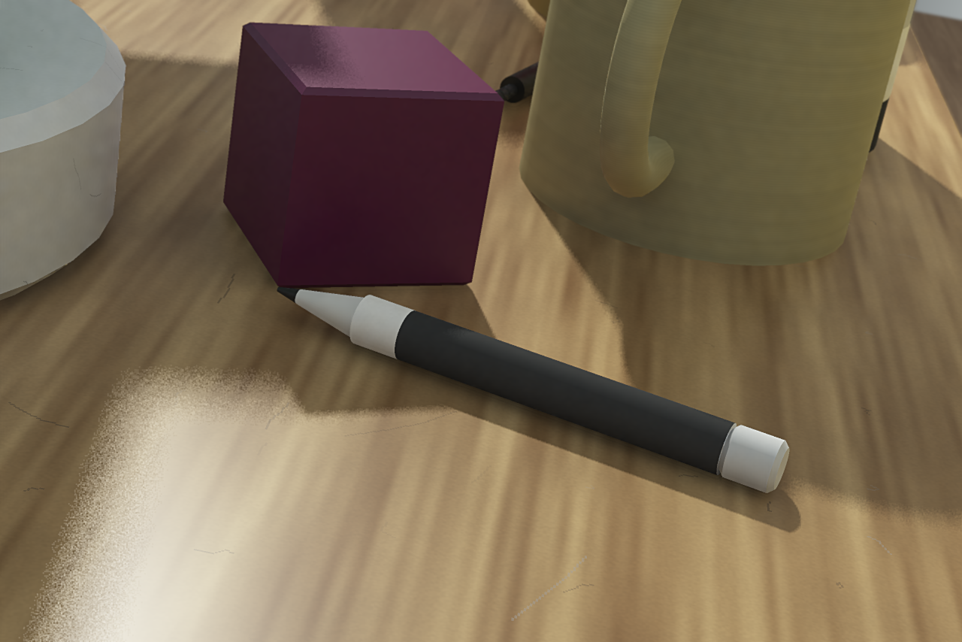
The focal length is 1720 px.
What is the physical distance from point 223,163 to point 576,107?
8.0 cm

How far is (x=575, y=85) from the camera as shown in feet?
1.259

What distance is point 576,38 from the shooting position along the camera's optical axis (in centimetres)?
38.2

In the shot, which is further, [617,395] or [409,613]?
[617,395]

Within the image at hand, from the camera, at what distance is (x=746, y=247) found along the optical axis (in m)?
0.383

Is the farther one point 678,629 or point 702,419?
point 702,419

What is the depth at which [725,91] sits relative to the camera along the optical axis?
1.201 feet

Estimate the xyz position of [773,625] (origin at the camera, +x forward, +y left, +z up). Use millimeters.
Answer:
(255, -43, -45)

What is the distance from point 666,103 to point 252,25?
9.0 cm

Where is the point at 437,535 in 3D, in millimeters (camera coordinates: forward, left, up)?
(262, 7, -33)

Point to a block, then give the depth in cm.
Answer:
(359, 155), 32.5 cm

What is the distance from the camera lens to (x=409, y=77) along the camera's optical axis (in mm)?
331

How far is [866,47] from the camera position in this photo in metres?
0.372

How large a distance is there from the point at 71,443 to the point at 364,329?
0.062 meters

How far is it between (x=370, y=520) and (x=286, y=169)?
0.287 feet

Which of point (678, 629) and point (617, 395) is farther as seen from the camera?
point (617, 395)

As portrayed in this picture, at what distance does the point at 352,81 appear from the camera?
1.060 ft

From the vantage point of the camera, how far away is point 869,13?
14.45 inches
